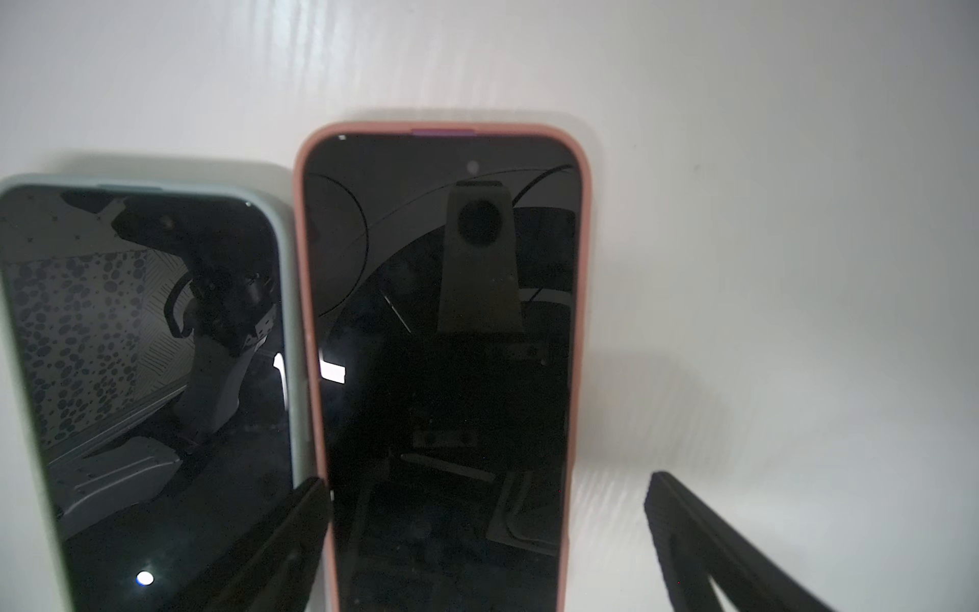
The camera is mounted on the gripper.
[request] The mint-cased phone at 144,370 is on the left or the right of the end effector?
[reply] left
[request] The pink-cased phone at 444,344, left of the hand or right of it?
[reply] left
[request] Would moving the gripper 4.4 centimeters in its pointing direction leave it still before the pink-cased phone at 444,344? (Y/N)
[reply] N
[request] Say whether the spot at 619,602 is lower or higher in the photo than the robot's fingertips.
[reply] lower
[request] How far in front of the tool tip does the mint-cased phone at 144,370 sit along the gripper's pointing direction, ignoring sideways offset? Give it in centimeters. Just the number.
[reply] 1
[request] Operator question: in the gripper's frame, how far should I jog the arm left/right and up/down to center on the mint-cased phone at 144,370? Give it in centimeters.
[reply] 9 to the left / 3 up
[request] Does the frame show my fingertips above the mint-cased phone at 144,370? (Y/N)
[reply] N
